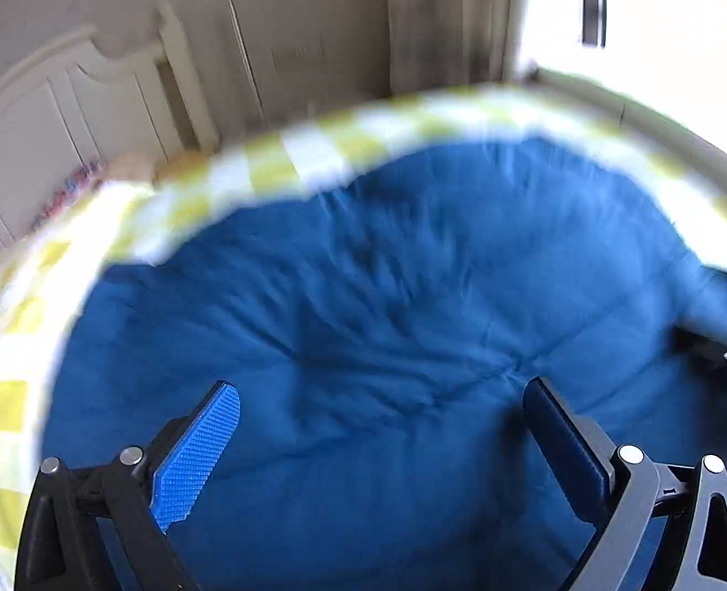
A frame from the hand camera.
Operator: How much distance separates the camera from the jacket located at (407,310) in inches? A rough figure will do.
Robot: About 6 in
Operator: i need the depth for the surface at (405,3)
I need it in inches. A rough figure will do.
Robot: About 27 in
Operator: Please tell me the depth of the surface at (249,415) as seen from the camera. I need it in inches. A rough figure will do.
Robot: About 5 in
